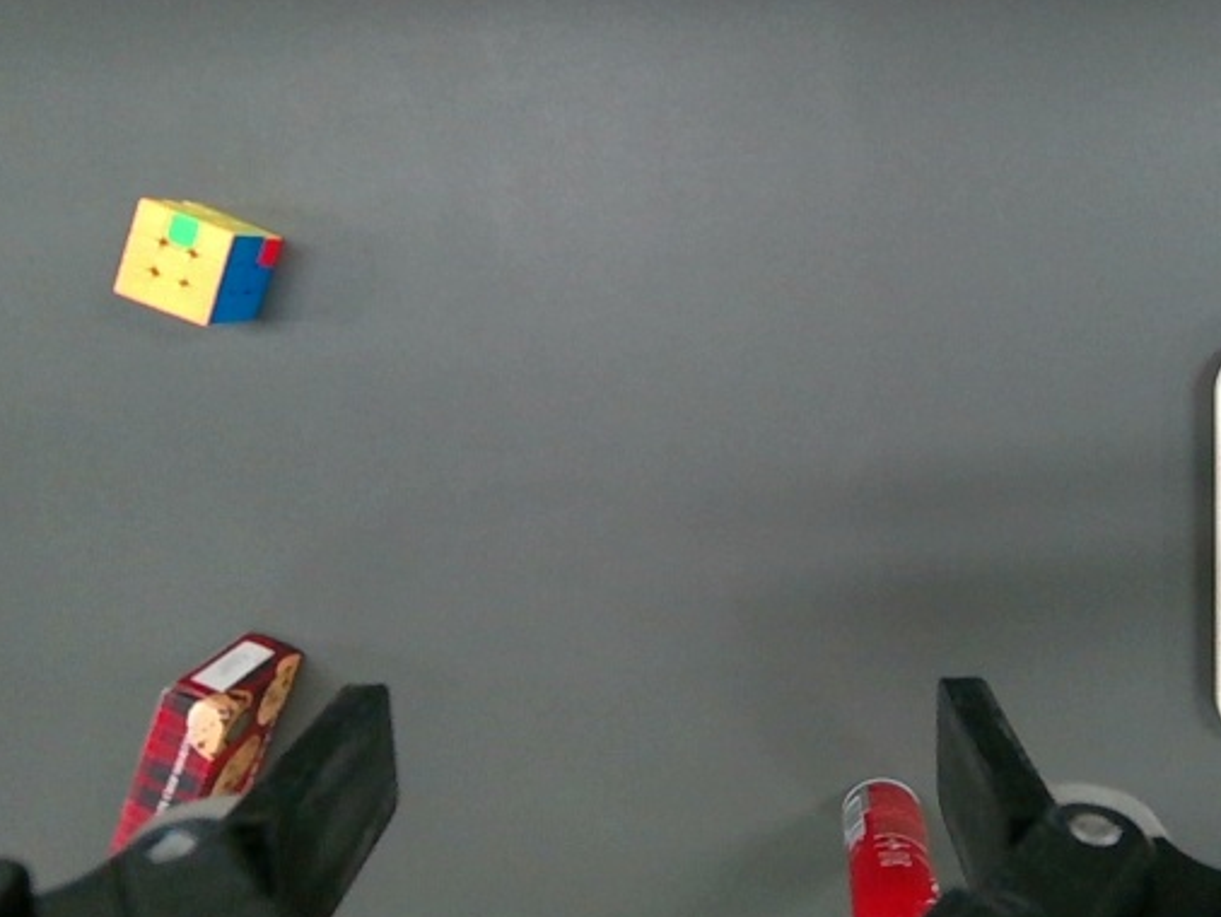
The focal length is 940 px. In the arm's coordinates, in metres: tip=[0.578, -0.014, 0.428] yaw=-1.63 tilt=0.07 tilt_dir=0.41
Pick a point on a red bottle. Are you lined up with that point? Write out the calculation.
Red bottle: at (894, 889)
Going straight down, the gripper lands at: (724, 395)
Gap right in the image ≈ 0.091 m
Gap up in the image ≈ -0.256 m
Image right, in the arm's axes = (cos(yaw), sin(yaw)) = (cos(-1.63), sin(-1.63)) = (-0.059, -0.998)
Image up, in the arm's axes = (-sin(yaw), cos(yaw)) = (0.998, -0.059)
Move = gap right × image right + gap up × image up = 0.091 × (-0.059, -0.998) + (-0.256) × (0.998, -0.059) = (-0.261, -0.076) m
New position = tip + move = (0.578, -0.014) + (-0.261, -0.076) = (0.317, -0.090) m
Distance to move = √((-0.261)² + (-0.076)²) = 0.272 m
Lined up (within 0.02 m)? 0.272 ≥ 0.02, so no
